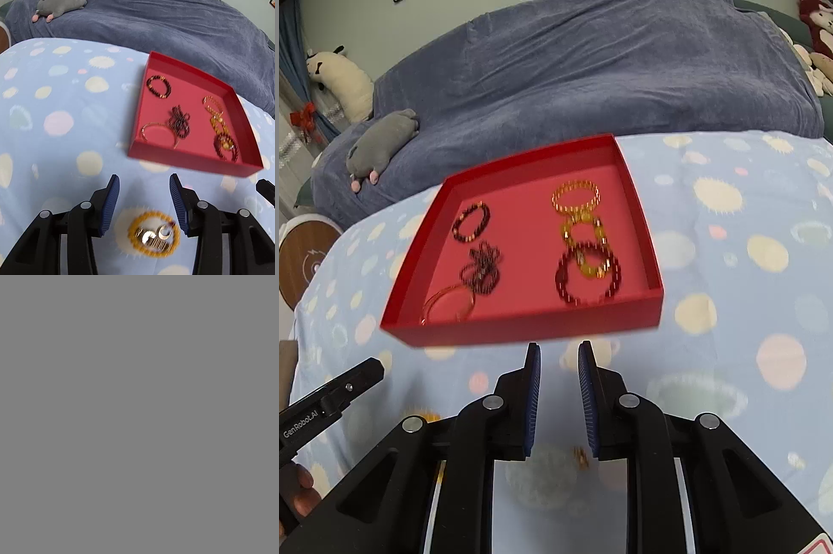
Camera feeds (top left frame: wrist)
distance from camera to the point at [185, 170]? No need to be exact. Roughly 20 cm.
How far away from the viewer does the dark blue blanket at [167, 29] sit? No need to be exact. Roughly 74 cm.
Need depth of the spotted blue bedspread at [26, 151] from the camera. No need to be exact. Roughly 15 cm.
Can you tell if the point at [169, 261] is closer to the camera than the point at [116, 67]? Yes.
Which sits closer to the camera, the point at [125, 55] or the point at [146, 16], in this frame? The point at [125, 55].
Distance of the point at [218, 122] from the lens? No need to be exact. Roughly 28 cm.
